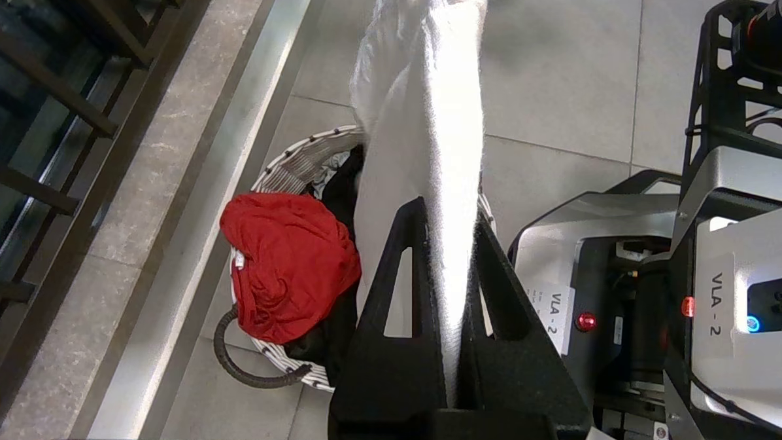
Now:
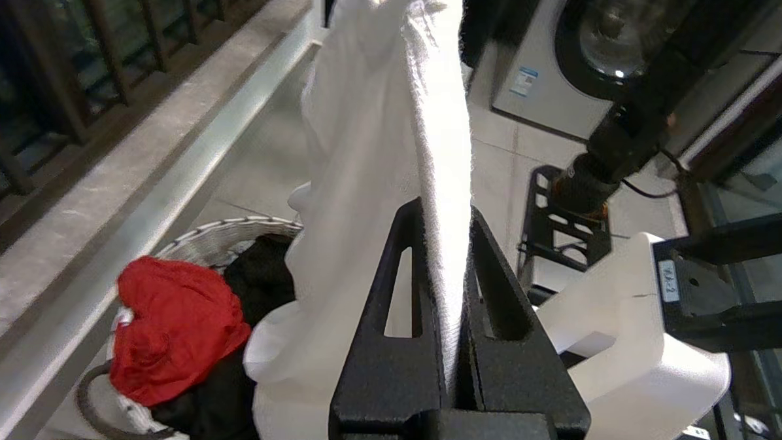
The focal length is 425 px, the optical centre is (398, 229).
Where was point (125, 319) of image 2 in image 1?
[239, 263]
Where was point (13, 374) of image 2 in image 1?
[158, 307]
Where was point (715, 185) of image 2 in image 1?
out of view
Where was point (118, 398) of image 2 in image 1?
[252, 340]
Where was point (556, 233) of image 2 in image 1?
[748, 105]
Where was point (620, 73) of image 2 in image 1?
out of view
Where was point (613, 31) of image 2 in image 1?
out of view
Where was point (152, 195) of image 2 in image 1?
[231, 109]
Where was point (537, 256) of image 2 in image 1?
[722, 146]
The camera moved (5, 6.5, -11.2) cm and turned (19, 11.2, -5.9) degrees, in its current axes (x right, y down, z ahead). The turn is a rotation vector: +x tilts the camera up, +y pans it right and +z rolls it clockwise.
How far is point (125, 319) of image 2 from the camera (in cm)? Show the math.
Match in image 1: (239, 263)
Lens distortion: small
Without the rotation = (239, 263) rotated by (-19, -11.2, 5.9) degrees = (104, 401)
Shift in y = 401 - 319 = 82 px
Pixels from centre = 401 - 229 = 172 px
Depth = (focal length * move down - pixels from centre * move ahead) / shift = (425 * 6.5 - 172 * (-11.2)) / 82 = (2762.5 - (-1926.4)) / 82 = 4688.9 / 82 = 57.2 cm
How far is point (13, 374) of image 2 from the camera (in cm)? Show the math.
Match in image 1: (158, 307)
Lens distortion: small
Without the rotation = (158, 307) rotated by (-19, -11.2, 5.9) degrees = (-29, 456)
Shift in y = 456 - 374 = 82 px
Pixels from centre = 456 - 229 = 227 px
Depth = (focal length * move down - pixels from centre * move ahead) / shift = (425 * 6.5 - 227 * (-11.2)) / 82 = (2762.5 - (-2542.4)) / 82 = 5304.9 / 82 = 64.7 cm
